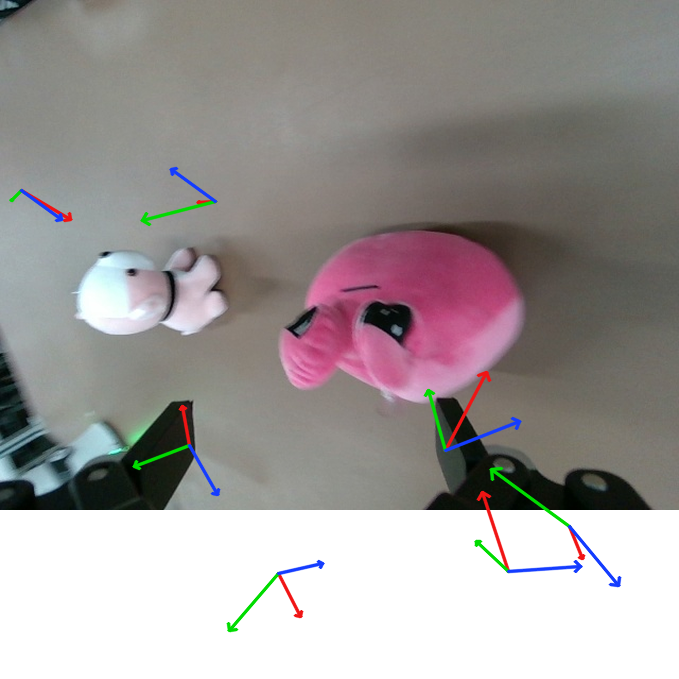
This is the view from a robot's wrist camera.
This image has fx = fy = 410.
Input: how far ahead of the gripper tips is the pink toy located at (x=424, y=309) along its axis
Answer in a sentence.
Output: I'd say 11.4 centimetres.
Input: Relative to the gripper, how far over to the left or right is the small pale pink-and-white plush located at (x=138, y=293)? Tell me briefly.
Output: Should be 24.2 centimetres left.
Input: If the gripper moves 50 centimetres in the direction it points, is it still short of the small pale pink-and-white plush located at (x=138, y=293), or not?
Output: nope
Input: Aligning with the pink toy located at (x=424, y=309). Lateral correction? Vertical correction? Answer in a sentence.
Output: Move the gripper 6.7 centimetres right and 1.2 centimetres up.
